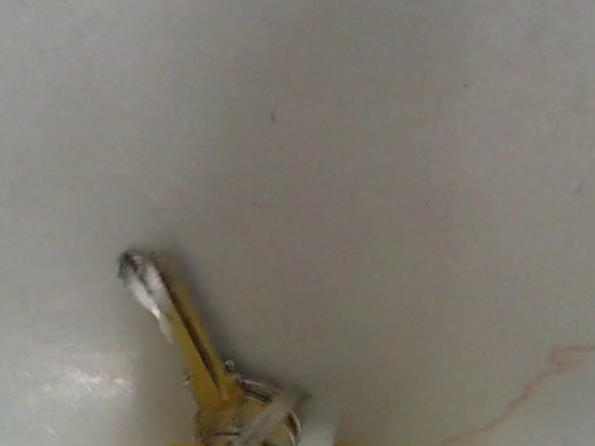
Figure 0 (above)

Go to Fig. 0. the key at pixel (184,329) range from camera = 8.4 centimetres.
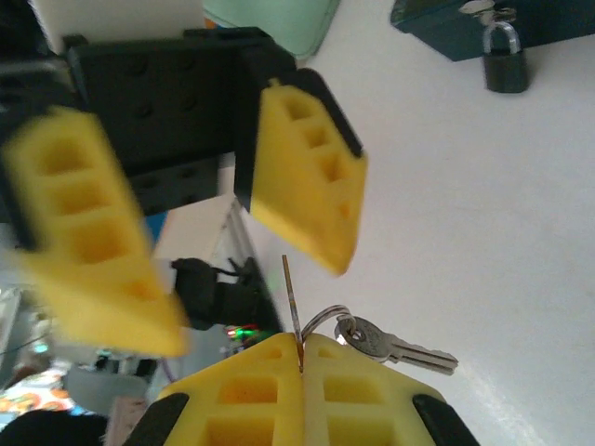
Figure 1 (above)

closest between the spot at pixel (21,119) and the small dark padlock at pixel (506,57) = The spot at pixel (21,119).
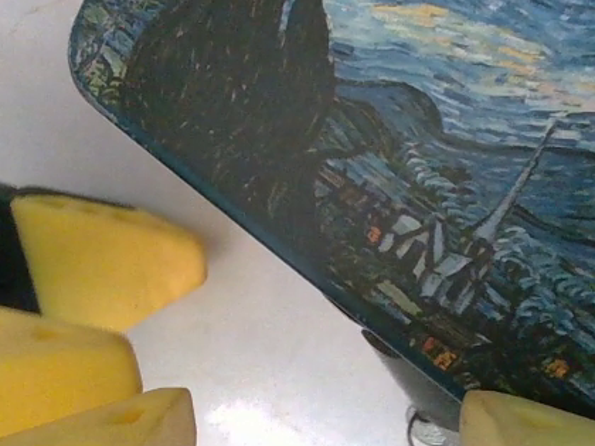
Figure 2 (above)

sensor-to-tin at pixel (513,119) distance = 8.3 centimetres.
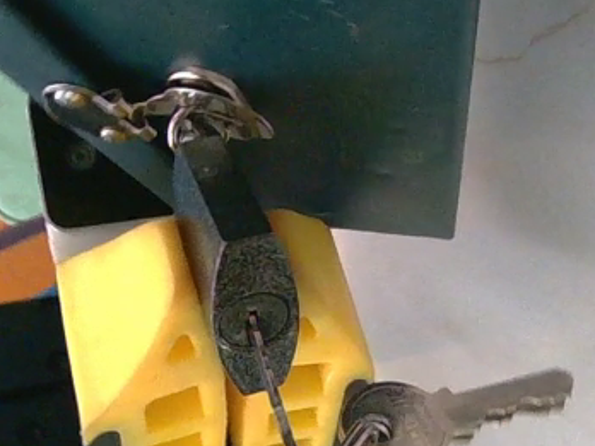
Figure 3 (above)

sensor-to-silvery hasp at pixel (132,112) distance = 12.0 centimetres.
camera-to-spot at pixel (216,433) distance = 12.3 centimetres.
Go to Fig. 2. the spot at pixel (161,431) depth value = 7.9 centimetres.
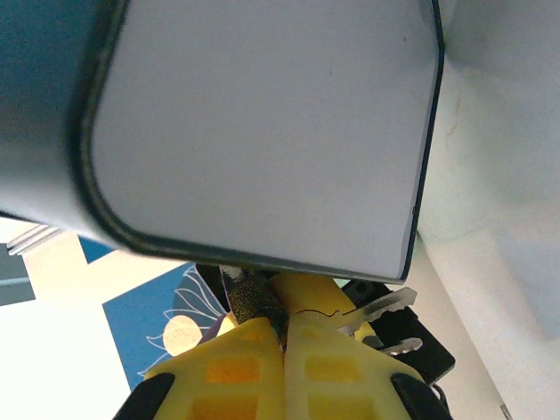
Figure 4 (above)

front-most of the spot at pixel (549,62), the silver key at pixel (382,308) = The spot at pixel (549,62).
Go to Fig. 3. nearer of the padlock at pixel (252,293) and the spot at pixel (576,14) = The padlock at pixel (252,293).
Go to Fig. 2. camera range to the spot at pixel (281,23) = 10.1 centimetres.
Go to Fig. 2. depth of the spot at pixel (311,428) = 18.3 centimetres.
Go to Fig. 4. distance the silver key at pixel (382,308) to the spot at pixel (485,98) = 11.2 centimetres.
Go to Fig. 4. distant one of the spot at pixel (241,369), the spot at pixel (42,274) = The spot at pixel (42,274).
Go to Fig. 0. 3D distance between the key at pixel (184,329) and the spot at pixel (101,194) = 2.2 centimetres.
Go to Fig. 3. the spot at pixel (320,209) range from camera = 16.1 centimetres.
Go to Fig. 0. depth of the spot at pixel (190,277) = 8.5 centimetres.
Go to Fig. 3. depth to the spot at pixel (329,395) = 12.7 centimetres.
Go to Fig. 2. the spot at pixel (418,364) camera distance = 9.2 centimetres.
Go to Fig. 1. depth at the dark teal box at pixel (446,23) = 27.1 centimetres.
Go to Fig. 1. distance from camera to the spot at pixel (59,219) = 7.9 centimetres.
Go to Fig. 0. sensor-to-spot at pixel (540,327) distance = 8.4 centimetres.
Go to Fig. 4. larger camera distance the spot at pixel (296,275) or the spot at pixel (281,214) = The spot at pixel (296,275).
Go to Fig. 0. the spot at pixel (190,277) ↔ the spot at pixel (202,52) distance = 3.1 centimetres.
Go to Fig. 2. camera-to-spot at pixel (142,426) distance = 7.8 centimetres.
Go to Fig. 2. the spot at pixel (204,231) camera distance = 20.0 centimetres.
